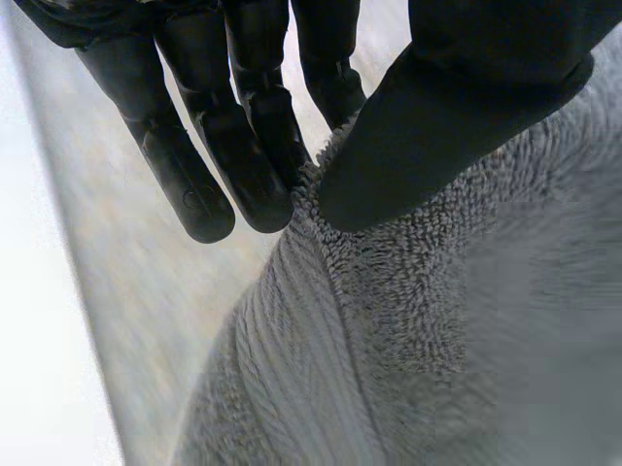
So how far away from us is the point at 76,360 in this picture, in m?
0.564 m from the camera.
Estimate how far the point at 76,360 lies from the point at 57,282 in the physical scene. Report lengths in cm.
That's roughly 12.9 cm.
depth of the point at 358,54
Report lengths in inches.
It's 26.0 in away.
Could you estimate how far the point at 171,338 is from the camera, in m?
It's roughly 0.574 m from the lens.
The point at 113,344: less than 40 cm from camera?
No
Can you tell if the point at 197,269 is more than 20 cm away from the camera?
Yes
